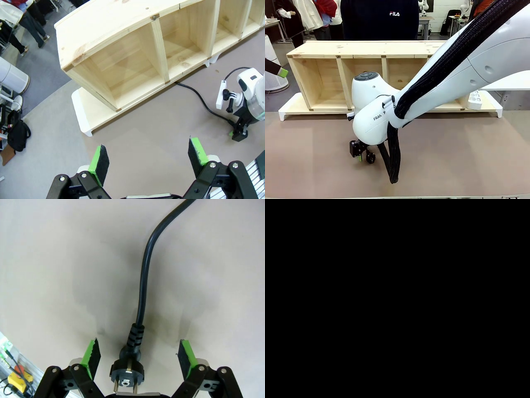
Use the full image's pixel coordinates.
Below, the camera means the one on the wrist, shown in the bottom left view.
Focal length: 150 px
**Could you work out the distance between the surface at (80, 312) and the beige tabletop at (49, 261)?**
7 cm

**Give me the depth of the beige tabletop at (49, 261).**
15 cm

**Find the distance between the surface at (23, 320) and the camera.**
17 cm

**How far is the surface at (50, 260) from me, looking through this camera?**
14 cm

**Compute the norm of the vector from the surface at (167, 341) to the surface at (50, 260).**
16 cm

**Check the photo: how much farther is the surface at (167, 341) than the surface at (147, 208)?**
4 cm

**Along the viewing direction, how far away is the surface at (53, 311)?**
16 cm

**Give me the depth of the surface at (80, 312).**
16 cm

